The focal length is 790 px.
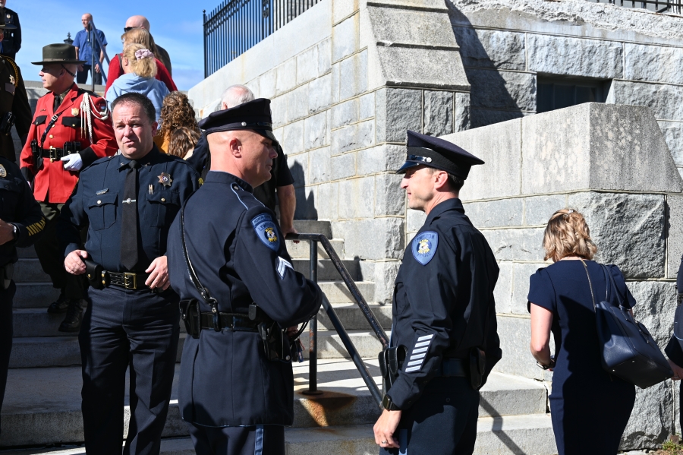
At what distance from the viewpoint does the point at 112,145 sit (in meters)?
5.33

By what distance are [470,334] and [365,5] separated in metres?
5.04

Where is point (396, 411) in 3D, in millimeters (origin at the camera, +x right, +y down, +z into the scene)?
(192, 642, 2775)

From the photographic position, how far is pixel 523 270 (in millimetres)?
5672

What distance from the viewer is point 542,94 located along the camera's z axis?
822 cm

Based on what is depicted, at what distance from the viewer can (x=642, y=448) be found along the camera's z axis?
17.2ft

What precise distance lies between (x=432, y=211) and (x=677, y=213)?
9.93ft

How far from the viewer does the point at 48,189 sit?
5383 millimetres

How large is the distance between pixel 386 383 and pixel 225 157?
1.04 m

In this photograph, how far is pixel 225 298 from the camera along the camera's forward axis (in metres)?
2.73

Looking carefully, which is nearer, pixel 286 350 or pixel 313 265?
pixel 286 350

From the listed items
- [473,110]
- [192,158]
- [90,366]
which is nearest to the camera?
[90,366]

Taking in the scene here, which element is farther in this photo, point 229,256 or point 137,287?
point 137,287

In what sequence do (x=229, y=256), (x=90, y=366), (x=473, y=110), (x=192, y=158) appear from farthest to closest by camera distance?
(x=473, y=110), (x=192, y=158), (x=90, y=366), (x=229, y=256)

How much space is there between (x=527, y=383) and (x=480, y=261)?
2916 mm

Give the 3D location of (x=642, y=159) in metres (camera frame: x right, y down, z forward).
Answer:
(1.99, -0.45, 5.24)

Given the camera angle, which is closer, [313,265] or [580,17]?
[313,265]

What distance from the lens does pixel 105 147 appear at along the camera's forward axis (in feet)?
17.4

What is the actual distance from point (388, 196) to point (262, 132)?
4133mm

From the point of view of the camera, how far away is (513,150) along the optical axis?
229 inches

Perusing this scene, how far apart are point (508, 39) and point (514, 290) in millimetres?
3182

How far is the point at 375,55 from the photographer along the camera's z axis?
7.06 metres

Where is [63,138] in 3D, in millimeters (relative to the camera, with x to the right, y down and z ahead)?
(-1891, -604, 5398)
